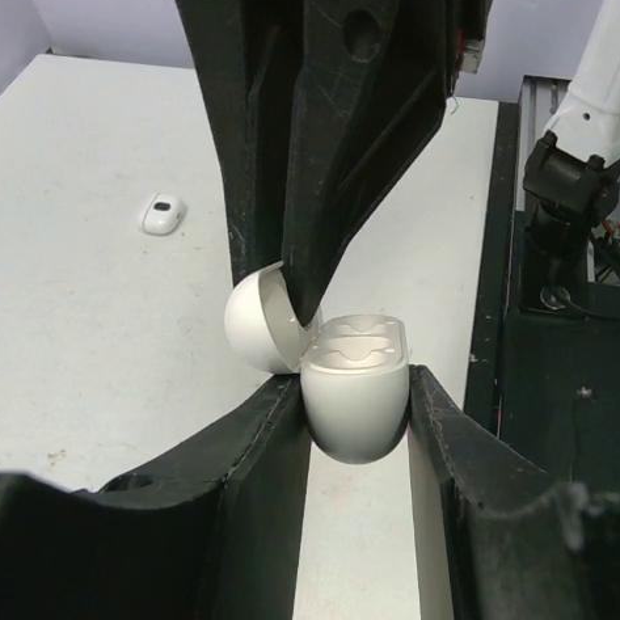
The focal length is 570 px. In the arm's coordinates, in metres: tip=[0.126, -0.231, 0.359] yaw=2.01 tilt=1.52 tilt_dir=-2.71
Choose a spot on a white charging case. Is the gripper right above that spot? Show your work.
White charging case: pixel (353, 401)
Spot straight below the gripper: (358, 376)
Offset right in the image ≈ 0.000 m
Offset up in the image ≈ -0.021 m
Image right, in the arm's axes = (cos(yaw), sin(yaw)) = (cos(2.01), sin(2.01)) = (-0.425, 0.905)
Image up, in the arm's axes = (-sin(yaw), cos(yaw)) = (-0.905, -0.425)
Move = offset right × image right + offset up × image up = 0.000 × (-0.425, 0.905) + (-0.021) × (-0.905, -0.425) = (0.019, 0.009) m
Goal = tip + move = (0.126, -0.231) + (0.019, 0.009) = (0.145, -0.222) m
Length of the move = √(0.019² + 0.009²) = 0.021 m
Lined up (within 0.02 m)? 0.021 ≥ 0.02, so no
